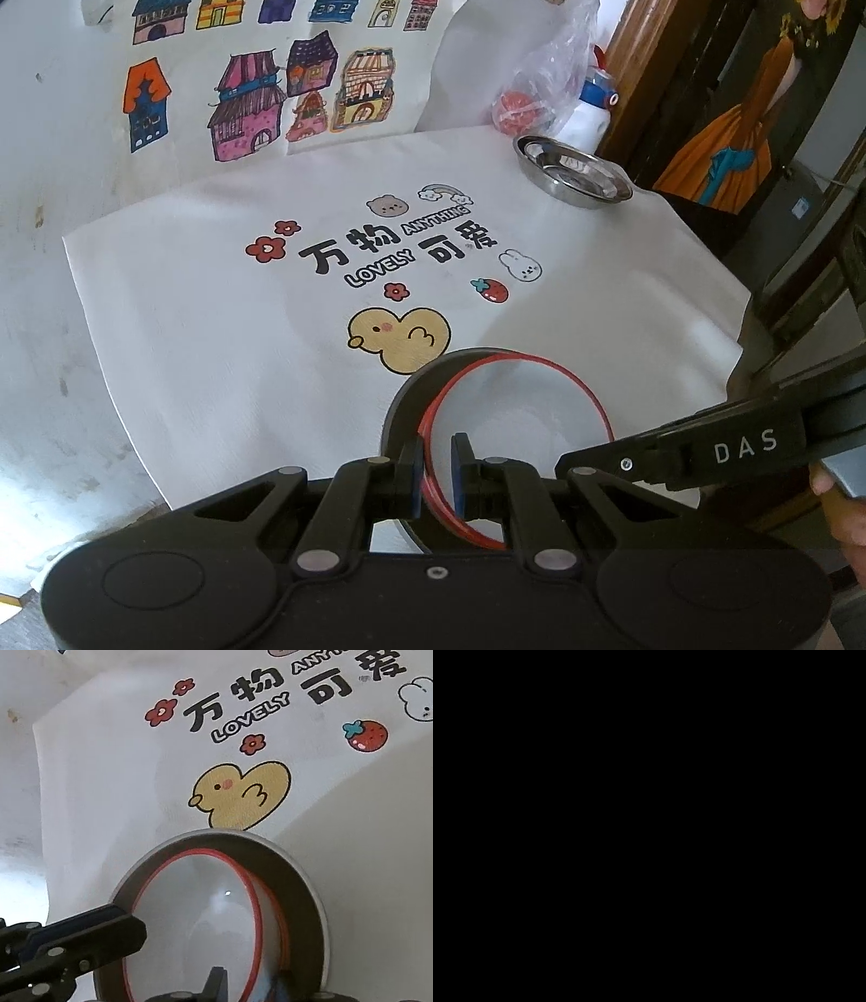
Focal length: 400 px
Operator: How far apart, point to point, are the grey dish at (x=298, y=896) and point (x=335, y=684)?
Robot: Approximately 7.3 in.
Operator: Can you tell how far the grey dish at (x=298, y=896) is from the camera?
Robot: It's about 6.6 in away.
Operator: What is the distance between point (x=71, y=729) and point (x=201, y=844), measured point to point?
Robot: 11.6 in or so.
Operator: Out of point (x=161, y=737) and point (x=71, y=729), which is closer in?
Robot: Point (x=161, y=737) is closer.
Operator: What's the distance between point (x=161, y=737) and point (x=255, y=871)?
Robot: Around 7.9 in.
